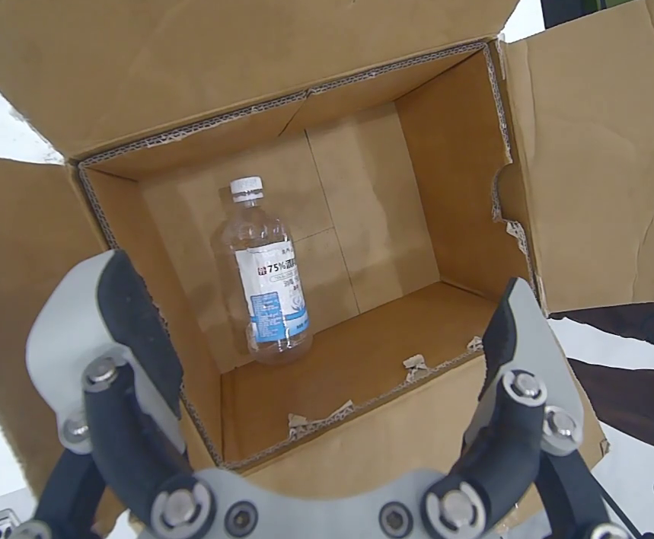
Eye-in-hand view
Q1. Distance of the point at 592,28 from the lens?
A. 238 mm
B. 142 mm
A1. A

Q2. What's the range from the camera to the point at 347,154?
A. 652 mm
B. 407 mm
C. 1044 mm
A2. B

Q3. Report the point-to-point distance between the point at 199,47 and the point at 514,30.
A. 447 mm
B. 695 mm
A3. A

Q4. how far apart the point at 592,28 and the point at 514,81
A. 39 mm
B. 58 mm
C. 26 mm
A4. B

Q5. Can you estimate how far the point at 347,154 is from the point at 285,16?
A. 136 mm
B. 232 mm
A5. B

